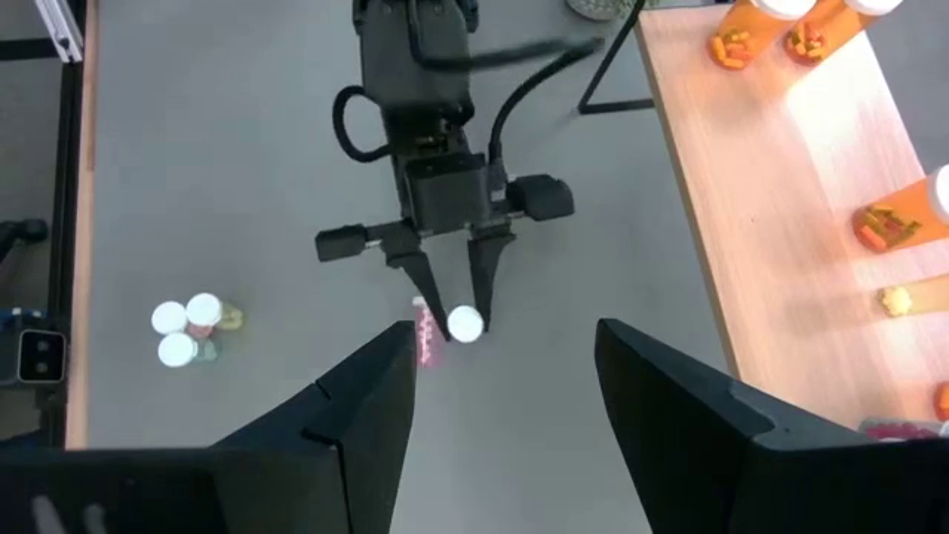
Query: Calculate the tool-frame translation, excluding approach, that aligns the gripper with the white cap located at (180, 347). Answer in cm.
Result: Left 24.2 centimetres, down 14.0 centimetres
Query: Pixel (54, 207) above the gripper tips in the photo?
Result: Yes
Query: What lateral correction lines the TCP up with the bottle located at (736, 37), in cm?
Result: Right 19.0 centimetres
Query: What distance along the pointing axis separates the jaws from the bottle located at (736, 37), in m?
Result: 0.303 metres
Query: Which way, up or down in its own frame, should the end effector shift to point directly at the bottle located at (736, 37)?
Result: Up
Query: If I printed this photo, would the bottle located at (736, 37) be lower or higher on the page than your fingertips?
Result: Higher
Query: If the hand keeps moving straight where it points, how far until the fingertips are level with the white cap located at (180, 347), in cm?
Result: 23.8 centimetres
